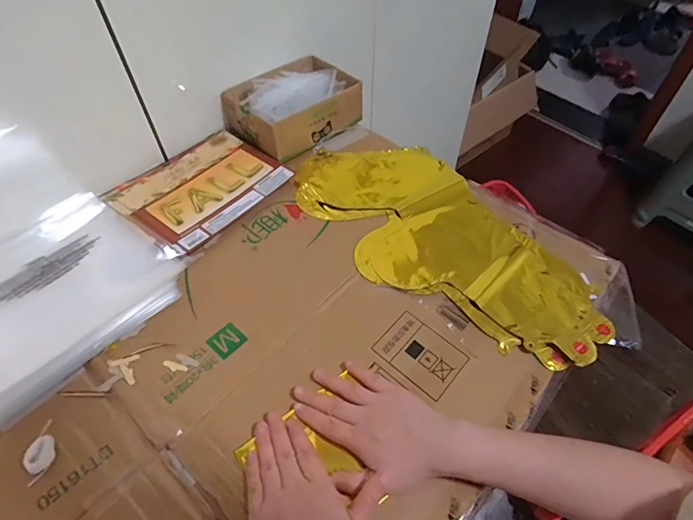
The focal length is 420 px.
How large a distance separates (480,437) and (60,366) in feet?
1.395

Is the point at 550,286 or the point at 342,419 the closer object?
the point at 342,419

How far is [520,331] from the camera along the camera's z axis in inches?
18.88

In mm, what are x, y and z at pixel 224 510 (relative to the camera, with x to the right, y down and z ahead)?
(-106, 219, 379)

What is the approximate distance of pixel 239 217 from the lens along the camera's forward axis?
1.942 ft

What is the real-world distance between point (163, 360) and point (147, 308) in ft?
0.241

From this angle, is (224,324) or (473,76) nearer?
(224,324)

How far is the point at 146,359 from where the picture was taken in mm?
465

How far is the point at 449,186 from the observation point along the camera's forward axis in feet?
1.985

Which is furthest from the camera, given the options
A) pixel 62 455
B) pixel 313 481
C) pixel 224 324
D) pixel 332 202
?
pixel 332 202

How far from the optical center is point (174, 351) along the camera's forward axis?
47.0 cm

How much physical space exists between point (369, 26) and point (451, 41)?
0.457 meters

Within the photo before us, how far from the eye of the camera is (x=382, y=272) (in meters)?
0.527

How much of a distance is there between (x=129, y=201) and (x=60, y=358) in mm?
226

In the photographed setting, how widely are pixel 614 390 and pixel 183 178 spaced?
756mm

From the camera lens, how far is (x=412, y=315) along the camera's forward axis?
0.495 m

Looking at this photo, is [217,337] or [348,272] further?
[348,272]

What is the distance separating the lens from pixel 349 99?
2.204 ft

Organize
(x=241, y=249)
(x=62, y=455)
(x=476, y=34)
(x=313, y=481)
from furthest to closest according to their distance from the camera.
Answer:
(x=476, y=34) → (x=241, y=249) → (x=62, y=455) → (x=313, y=481)

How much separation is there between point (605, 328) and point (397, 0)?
1.032 metres

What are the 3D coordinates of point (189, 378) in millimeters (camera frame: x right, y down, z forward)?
(-161, 122, 453)

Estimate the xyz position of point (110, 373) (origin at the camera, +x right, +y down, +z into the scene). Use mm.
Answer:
(-242, 117, 457)

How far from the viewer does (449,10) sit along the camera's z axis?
111.4cm
